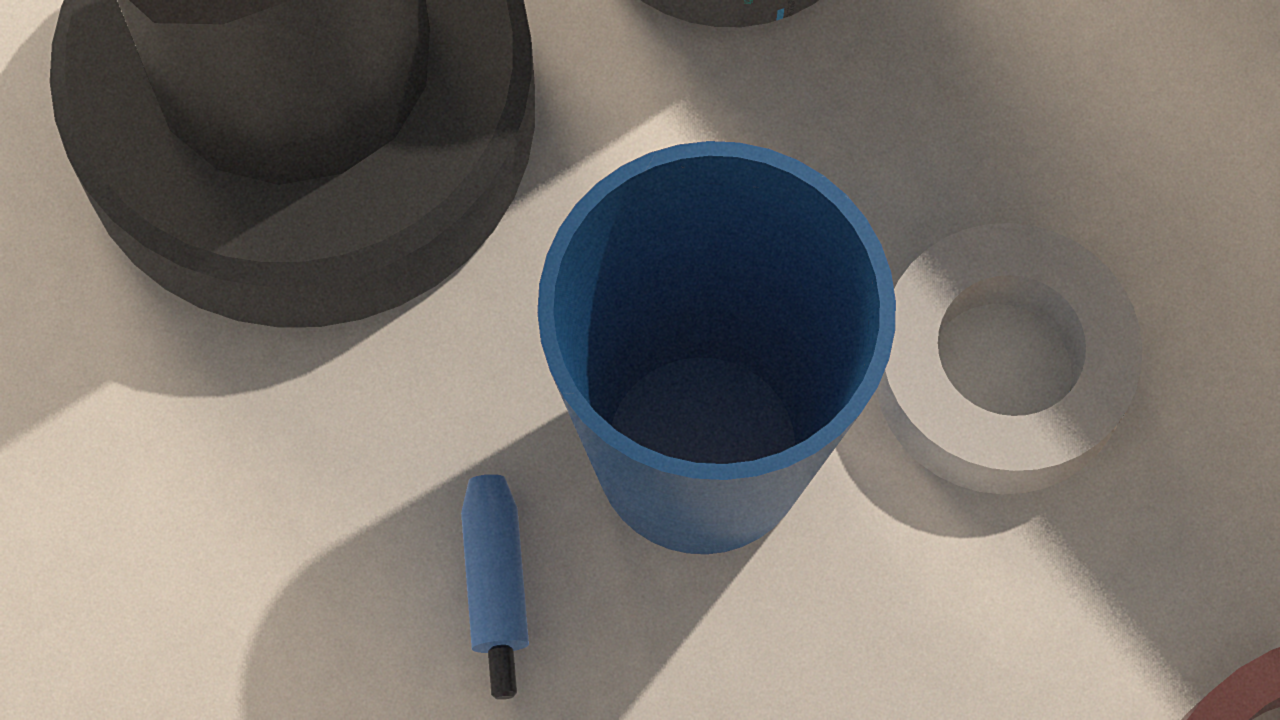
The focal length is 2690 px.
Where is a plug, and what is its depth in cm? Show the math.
Pixel: (494, 578)
Edges: (487, 475), (504, 698)
Size in the image = √((504 − 487)² + (698 − 475)²) = 224 px
Real size ≈ 4.8 cm
Distance from the camera = focal length × real size / size in the image = 2690 × 4.8 / 224 = 57.6 cm
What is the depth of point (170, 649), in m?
0.578
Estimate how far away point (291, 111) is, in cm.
54.0
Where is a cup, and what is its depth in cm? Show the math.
Pixel: (714, 336)
Edges: (596, 474), (818, 172)
Size in the image = √((818 − 596)² + (474 − 172)²) = 375 px
Real size ≈ 7.6 cm
Distance from the camera = focal length × real size / size in the image = 2690 × 7.6 / 375 = 54.5 cm
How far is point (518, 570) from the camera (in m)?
0.574
